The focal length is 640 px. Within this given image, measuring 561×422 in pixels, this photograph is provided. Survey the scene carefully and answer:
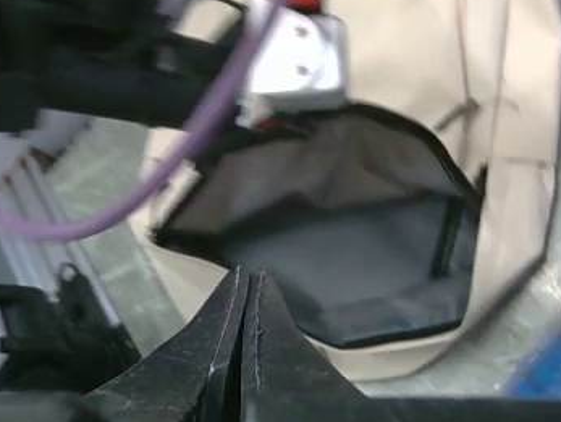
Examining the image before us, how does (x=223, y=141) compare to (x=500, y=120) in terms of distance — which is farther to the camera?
(x=500, y=120)

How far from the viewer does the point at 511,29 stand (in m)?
0.50

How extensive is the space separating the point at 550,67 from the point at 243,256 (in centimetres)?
29.1

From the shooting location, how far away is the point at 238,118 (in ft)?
1.17

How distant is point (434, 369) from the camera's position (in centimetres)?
48.6

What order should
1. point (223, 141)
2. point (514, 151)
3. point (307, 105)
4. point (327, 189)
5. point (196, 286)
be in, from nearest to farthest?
point (307, 105) → point (223, 141) → point (514, 151) → point (327, 189) → point (196, 286)

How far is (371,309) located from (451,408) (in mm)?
463

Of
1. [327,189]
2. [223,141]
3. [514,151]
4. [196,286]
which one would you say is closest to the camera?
[223,141]

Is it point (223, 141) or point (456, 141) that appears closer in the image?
point (223, 141)

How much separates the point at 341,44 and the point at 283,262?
0.26 meters

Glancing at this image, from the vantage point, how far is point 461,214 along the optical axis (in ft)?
1.62

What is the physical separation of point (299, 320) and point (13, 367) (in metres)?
0.23

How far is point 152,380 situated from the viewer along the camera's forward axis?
8.3cm

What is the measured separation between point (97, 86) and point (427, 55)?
28.0 centimetres

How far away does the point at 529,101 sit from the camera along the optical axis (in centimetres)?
47.2

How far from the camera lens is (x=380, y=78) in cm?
52.0

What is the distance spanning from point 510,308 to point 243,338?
0.42 m

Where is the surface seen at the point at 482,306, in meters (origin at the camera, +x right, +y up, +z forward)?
(0.142, -0.067, 0.450)

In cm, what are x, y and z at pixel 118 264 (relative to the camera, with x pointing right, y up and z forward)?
(-16.8, -5.5, 66.0)

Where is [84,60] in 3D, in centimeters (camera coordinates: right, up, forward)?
(-10.1, 7.8, 32.6)

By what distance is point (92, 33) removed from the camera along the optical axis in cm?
31.7

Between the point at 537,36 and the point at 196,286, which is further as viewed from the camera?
the point at 196,286

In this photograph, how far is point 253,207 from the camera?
1.751 feet
